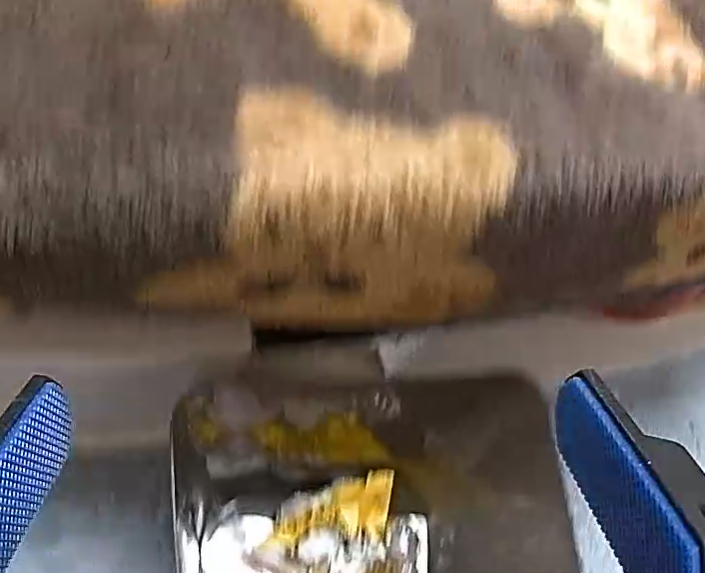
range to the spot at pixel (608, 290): 275 mm
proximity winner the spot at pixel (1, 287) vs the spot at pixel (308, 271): the spot at pixel (1, 287)
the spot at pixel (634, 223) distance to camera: 208 mm
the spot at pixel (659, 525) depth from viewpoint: 73 mm
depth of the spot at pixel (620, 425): 90 mm
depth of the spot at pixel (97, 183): 133 mm
